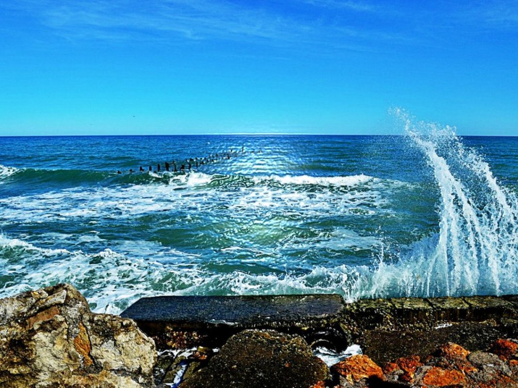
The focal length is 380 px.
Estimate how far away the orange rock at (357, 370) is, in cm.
247.5
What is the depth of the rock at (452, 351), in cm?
257.0
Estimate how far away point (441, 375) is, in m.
2.291
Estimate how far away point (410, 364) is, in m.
2.498
